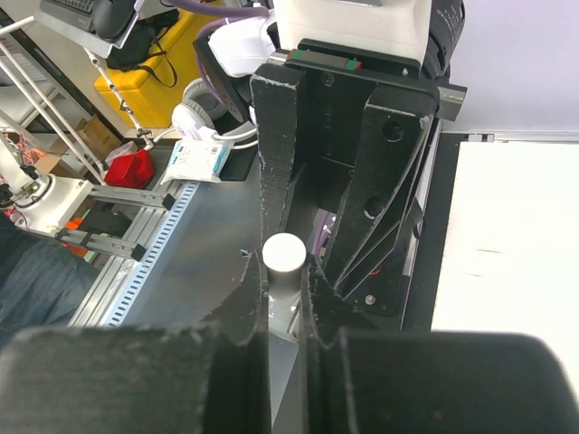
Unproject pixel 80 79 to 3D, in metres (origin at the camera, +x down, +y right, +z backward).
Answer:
(-0.923, -1.358, -2.264)

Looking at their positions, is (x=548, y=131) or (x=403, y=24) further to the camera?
(x=548, y=131)

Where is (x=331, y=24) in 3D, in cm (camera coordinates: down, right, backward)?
(-7.4, 1.5, -13.1)

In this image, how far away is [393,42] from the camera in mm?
126

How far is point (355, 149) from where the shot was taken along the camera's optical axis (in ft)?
0.505

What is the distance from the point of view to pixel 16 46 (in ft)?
6.677

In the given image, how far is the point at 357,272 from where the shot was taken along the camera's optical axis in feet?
0.603

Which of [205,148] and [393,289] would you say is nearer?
[393,289]

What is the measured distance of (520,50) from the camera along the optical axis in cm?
51.3

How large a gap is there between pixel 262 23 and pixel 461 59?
376mm

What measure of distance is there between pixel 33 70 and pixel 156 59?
2.445 ft

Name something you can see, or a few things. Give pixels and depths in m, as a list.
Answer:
- white cap (285,253): 0.131 m

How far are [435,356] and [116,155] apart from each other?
2.621m

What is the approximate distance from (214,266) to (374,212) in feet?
1.697

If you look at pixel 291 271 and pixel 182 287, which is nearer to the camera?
pixel 291 271

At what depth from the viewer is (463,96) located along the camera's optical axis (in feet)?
0.401

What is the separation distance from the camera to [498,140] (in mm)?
599

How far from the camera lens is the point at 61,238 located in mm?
774
